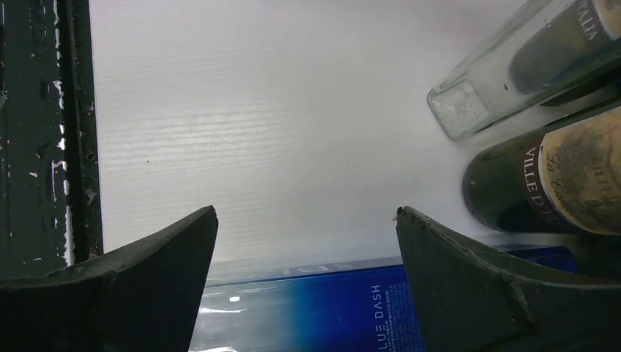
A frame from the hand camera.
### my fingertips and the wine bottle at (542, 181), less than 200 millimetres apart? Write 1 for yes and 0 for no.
1

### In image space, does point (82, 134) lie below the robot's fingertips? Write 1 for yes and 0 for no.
0

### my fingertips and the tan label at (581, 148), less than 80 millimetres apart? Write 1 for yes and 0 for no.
0

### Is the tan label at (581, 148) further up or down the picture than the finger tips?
up

